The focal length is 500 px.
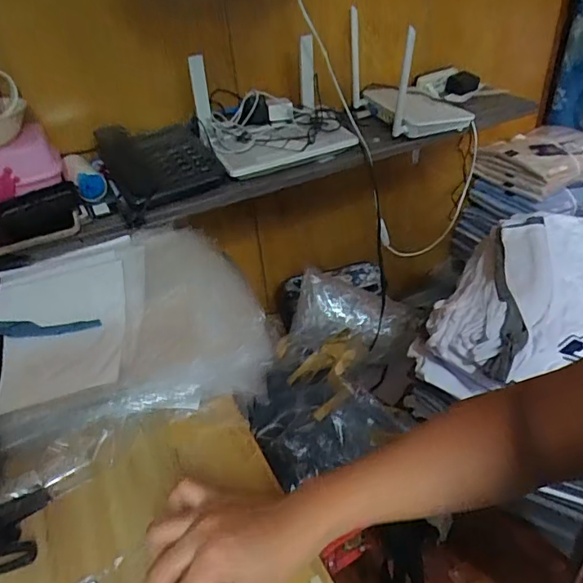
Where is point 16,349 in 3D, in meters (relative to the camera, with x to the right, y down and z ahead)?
(-0.293, 0.062, 0.532)

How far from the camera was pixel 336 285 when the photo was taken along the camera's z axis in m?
1.028

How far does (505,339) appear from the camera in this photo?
29.42 inches

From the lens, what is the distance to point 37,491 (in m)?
0.443

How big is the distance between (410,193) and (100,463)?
976 mm

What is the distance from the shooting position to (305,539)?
1.066 feet

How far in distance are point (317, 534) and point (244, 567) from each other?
5.2 centimetres

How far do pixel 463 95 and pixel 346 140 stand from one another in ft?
1.152

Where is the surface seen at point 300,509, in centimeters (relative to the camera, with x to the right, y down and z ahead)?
(0.6, 14.6, 33.5)

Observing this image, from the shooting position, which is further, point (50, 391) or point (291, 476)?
point (291, 476)

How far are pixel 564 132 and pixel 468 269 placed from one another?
0.554 meters

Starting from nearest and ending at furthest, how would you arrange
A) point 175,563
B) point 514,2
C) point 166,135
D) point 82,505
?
point 175,563
point 82,505
point 166,135
point 514,2

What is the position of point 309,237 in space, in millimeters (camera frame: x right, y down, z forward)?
(40, -123, 1128)

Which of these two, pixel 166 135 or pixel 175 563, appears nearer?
pixel 175 563

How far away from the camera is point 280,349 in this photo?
791 millimetres

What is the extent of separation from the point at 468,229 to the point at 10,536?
117.9 centimetres

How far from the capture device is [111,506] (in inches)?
16.92

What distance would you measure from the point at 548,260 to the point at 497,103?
1.110 feet

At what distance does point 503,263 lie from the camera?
34.43 inches

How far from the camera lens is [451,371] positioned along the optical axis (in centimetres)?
77.2

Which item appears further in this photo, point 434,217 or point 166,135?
point 434,217

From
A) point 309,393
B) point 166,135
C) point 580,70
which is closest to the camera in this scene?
point 166,135

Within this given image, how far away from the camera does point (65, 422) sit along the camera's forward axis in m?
0.483
